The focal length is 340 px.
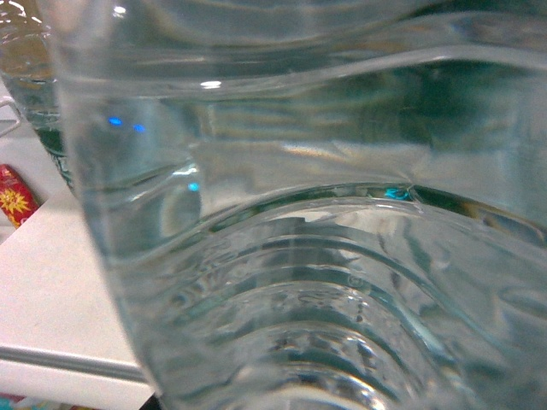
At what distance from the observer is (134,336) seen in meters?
0.224

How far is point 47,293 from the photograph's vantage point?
0.264 meters

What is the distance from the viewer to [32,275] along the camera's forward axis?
281 millimetres

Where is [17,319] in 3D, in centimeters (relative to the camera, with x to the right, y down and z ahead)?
(-19.1, 7.6, 24.9)

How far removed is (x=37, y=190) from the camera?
63.9 centimetres

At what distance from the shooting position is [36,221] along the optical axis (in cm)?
33.8

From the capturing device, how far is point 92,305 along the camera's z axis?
251 millimetres

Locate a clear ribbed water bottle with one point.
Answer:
(299, 214)

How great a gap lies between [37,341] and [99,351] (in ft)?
0.162

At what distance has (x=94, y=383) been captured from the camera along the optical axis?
21.3 cm

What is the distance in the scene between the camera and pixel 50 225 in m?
0.331

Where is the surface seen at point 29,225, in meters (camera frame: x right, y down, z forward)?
(-0.246, 0.010, 0.335)

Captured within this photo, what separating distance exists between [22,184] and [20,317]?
0.492 metres

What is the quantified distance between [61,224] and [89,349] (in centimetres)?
16.0
